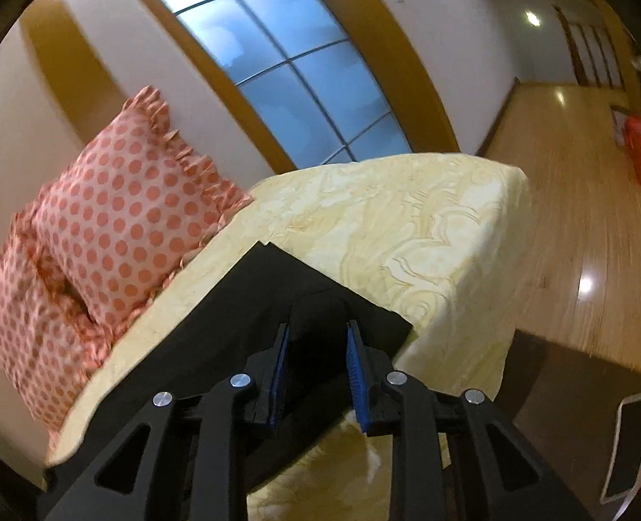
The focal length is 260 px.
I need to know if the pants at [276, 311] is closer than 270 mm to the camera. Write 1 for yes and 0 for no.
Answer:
1
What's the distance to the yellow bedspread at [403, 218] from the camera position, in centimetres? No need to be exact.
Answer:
18 cm.
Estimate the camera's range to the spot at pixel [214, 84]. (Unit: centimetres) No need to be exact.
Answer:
55 cm.
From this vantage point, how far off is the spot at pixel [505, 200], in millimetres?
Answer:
144 mm.
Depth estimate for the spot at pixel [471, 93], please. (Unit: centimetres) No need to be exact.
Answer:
135 cm.
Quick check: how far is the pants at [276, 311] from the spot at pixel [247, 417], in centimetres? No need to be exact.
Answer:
11 cm.
